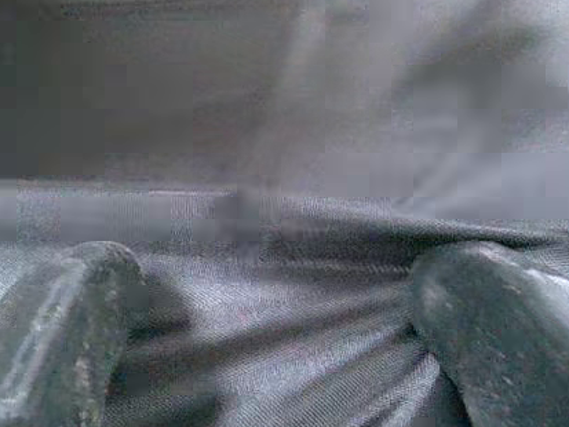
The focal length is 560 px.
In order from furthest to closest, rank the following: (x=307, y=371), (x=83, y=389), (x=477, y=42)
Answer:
(x=477, y=42), (x=307, y=371), (x=83, y=389)

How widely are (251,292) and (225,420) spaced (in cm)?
2.4

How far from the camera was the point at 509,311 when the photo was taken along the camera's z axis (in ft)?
0.25

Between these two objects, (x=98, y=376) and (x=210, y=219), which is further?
(x=210, y=219)

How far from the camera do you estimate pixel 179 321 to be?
104 mm

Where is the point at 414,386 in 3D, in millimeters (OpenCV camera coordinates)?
(22, 30, 97)

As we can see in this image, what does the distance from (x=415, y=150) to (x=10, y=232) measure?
8.7 cm

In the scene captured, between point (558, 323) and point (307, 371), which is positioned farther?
point (307, 371)

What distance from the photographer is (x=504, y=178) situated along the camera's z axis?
0.371ft

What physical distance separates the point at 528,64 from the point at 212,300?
0.09m

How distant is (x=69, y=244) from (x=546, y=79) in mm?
110

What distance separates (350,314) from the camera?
10.5cm

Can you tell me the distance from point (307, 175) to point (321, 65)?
1.60 inches

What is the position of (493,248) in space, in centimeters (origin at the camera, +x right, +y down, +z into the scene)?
(3.2, 0.5, 8.8)

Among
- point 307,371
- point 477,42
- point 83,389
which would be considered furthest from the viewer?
point 477,42

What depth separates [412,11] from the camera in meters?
0.16

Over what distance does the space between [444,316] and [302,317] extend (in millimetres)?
26

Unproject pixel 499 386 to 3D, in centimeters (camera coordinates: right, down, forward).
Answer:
(2.8, 2.3, 7.7)

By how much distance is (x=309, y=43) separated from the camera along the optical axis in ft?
0.49

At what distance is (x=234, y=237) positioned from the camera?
0.360 ft

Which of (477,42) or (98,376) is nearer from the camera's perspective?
(98,376)

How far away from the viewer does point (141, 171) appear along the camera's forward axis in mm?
120

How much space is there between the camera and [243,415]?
95 mm
